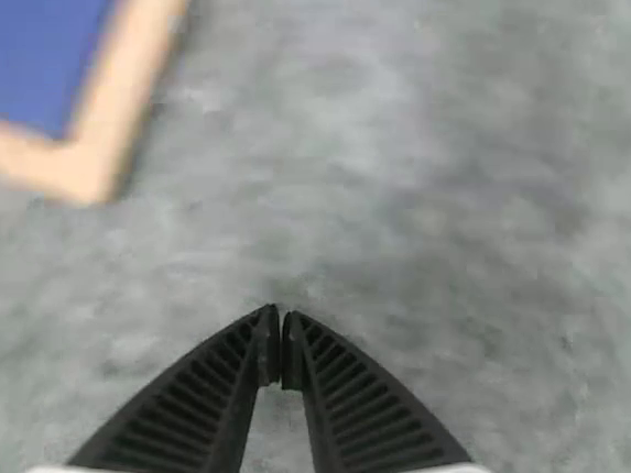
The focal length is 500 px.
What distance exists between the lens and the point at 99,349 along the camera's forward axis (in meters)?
0.123

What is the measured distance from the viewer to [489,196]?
135 millimetres

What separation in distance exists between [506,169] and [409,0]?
0.051 meters

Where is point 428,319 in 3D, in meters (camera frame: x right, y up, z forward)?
(0.030, -0.022, 0.135)

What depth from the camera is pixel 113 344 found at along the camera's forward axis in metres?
0.124

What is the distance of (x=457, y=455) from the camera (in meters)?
0.081

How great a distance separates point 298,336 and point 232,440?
0.029 metres

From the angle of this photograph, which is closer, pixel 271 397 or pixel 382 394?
pixel 382 394

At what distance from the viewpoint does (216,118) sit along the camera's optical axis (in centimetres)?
12.4

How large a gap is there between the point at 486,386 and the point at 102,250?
107mm

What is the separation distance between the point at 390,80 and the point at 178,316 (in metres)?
0.081

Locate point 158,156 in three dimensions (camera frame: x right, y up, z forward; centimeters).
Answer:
(-3.9, 2.0, 12.3)

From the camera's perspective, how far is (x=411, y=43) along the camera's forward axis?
5.11 inches

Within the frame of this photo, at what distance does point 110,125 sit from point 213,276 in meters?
0.043

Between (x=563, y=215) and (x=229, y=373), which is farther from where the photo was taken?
(x=563, y=215)

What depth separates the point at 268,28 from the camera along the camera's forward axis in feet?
0.408

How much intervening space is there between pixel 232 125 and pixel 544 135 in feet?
0.272

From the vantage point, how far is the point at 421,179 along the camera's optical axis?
13.3 cm

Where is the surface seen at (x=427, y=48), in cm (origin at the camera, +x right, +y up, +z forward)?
(2.9, 4.9, 13.1)

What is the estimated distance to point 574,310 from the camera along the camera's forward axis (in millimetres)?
141
